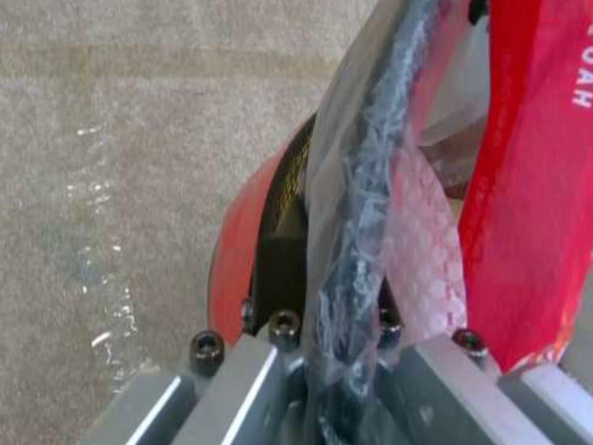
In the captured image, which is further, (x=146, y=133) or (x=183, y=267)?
(x=146, y=133)

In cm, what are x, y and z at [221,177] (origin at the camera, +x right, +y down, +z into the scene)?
(-9.6, -4.4, 50.2)

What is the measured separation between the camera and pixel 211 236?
0.46 meters

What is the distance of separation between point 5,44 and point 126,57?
0.14 meters

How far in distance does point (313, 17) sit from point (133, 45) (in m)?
0.34

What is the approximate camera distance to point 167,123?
49.8cm

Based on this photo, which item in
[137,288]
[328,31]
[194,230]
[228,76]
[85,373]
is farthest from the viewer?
[328,31]

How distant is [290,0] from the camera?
0.72 meters

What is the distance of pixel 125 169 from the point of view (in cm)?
44.7

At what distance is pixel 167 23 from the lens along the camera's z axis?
569 mm

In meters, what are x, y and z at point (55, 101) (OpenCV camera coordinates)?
(-0.283, -0.107, 0.442)

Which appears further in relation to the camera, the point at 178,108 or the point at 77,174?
the point at 178,108

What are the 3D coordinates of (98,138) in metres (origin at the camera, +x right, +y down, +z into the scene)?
(-0.233, -0.075, 0.448)

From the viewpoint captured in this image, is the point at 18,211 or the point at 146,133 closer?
the point at 18,211

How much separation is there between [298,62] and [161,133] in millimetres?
273

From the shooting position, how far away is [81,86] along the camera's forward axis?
0.47 meters

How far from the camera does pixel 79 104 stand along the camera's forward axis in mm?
454

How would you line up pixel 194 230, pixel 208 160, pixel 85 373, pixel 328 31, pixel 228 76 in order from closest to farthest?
pixel 85 373
pixel 194 230
pixel 208 160
pixel 228 76
pixel 328 31

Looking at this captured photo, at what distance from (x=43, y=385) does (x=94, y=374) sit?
0.04 metres

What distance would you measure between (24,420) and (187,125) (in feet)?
1.01

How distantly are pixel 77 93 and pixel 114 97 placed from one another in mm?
42

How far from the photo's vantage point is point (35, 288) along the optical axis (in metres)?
0.36

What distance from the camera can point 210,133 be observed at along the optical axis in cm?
52.1
